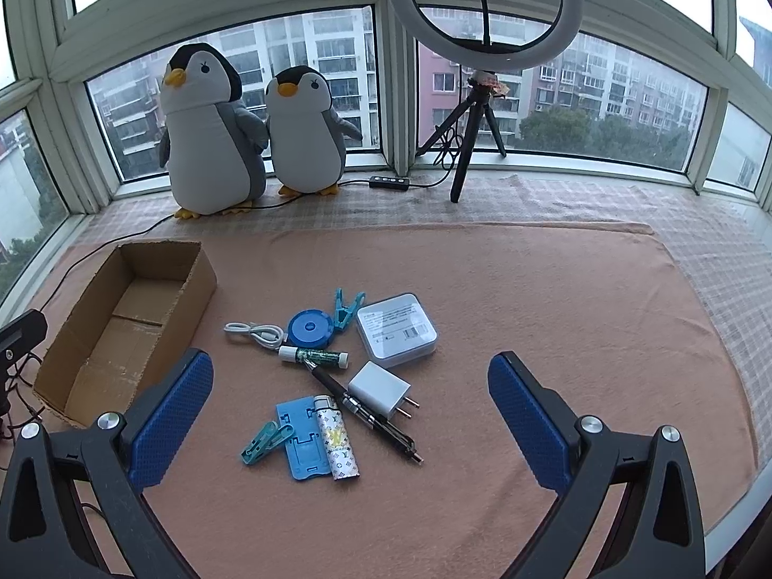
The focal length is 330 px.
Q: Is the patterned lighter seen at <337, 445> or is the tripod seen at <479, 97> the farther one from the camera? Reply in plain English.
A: Depth comparison of the patterned lighter seen at <337, 445> and the tripod seen at <479, 97>: the farther is the tripod.
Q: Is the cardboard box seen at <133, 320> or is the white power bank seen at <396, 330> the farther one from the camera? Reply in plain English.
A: Depth comparison of the cardboard box seen at <133, 320> and the white power bank seen at <396, 330>: the farther is the cardboard box.
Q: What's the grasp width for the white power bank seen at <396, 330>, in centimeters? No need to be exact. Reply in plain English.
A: The white power bank seen at <396, 330> is approximately 7 cm in width.
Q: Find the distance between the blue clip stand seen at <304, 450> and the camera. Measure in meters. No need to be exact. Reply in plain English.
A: The range from the camera to the blue clip stand seen at <304, 450> is 0.25 m.
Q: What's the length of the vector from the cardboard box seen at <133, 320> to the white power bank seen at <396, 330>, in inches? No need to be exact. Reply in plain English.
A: A straight line from the cardboard box seen at <133, 320> to the white power bank seen at <396, 330> would be 13 in long.
